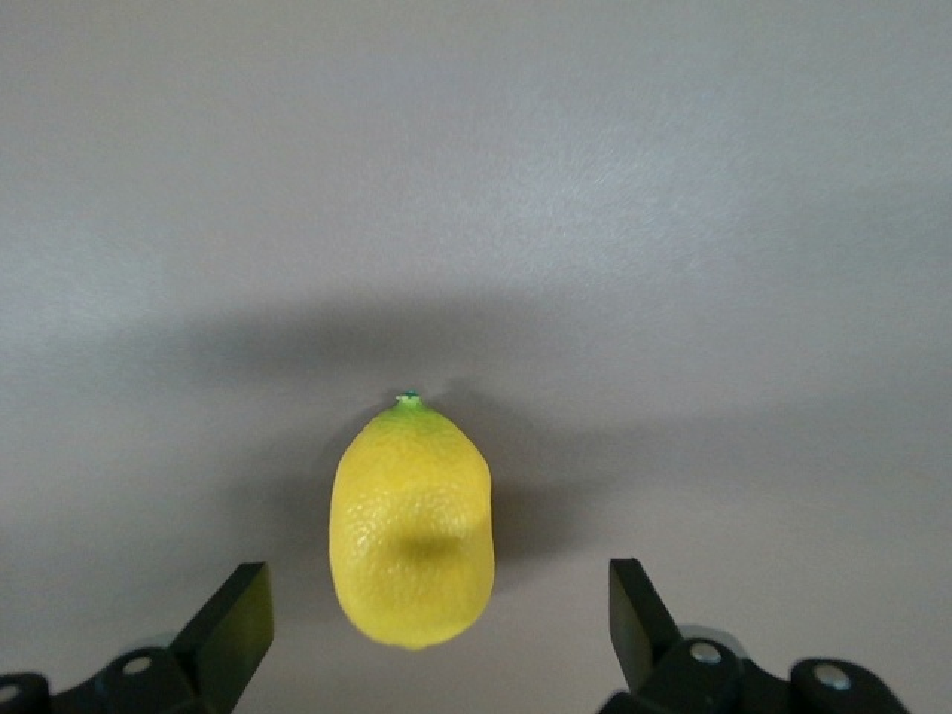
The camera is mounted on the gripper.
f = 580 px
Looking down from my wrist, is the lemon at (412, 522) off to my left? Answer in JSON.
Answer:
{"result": true}
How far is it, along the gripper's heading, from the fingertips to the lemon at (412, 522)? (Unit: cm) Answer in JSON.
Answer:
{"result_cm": 2.6}
